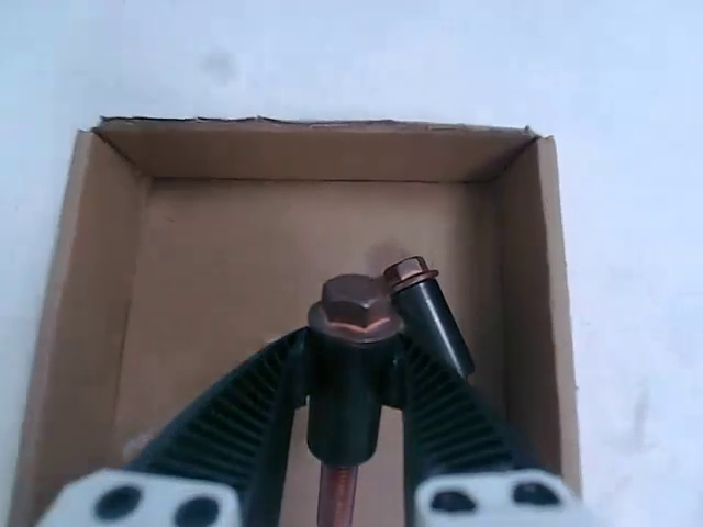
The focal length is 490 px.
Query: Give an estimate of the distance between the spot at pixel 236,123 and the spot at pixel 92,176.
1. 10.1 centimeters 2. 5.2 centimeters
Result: 2
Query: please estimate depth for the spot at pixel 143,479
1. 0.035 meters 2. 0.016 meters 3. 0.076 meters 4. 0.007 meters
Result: 3
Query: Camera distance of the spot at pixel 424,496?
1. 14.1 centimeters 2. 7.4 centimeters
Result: 2
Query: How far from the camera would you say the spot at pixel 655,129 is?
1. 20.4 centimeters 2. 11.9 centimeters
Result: 1
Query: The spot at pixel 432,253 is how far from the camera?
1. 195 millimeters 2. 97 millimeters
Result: 1
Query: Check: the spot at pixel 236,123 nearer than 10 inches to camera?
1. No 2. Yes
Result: 2
